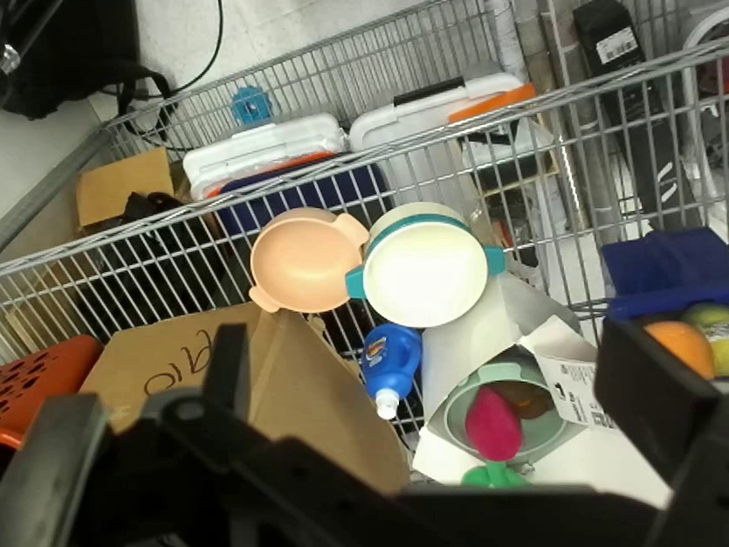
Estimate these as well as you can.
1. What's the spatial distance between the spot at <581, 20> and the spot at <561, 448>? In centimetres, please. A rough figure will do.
About 73cm apart.
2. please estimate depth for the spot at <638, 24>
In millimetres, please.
Around 1120mm.
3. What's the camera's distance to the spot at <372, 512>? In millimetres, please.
It's 81mm away.
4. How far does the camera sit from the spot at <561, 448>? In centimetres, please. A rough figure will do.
Depth: 67cm.
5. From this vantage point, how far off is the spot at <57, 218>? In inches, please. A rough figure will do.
44in, roughly.
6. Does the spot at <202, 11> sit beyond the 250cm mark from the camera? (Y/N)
N
